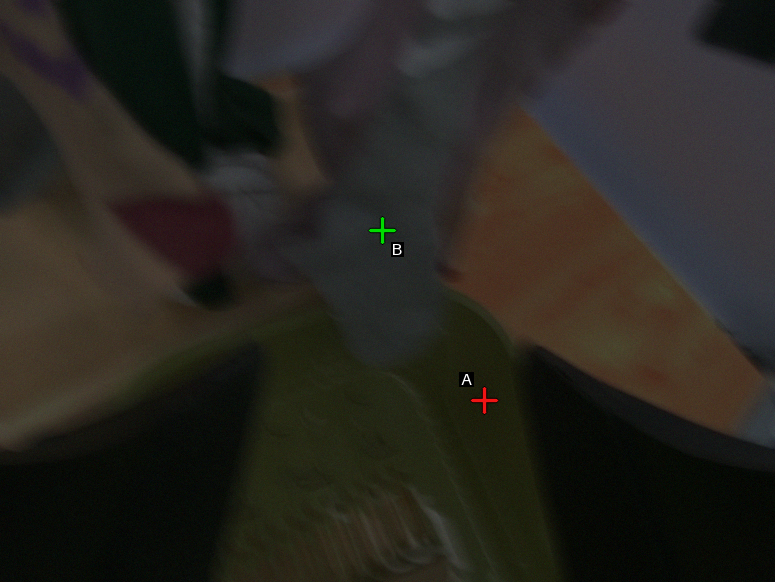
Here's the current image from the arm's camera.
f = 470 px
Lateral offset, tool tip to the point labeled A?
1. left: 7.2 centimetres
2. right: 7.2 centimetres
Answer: 2
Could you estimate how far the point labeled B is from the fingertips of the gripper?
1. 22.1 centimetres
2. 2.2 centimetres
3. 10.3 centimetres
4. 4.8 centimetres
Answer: 3
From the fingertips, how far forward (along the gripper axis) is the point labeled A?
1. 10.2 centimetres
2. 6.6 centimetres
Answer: 1
